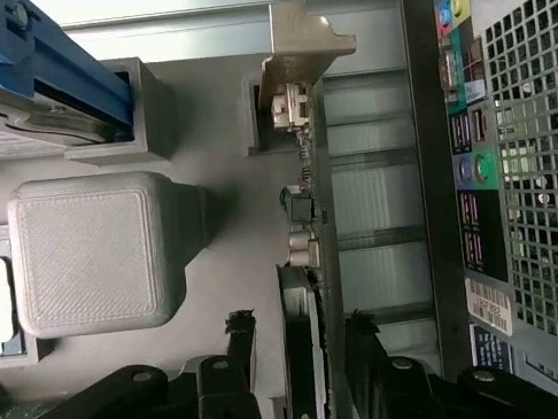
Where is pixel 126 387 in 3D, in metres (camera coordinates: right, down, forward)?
(-0.032, 0.037, 0.095)

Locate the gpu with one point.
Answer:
(304, 386)

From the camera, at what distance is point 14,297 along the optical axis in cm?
20.4

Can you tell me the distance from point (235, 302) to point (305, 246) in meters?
0.081

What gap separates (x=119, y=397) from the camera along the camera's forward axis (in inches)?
3.57

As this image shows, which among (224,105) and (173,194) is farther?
(224,105)

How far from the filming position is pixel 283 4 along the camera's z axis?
98 millimetres

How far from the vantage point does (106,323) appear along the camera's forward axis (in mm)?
81

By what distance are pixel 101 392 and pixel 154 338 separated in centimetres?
13.1

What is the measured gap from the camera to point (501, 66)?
0.536 feet

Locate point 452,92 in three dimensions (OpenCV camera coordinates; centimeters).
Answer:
(7.8, -5.2, 20.0)

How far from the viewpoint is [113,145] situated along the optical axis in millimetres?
176

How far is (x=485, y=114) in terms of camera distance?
0.177 meters

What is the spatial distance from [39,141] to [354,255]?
0.150 metres

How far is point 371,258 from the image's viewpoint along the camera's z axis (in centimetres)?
23.0

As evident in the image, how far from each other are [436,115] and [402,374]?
14.3cm

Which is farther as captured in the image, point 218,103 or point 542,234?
point 218,103
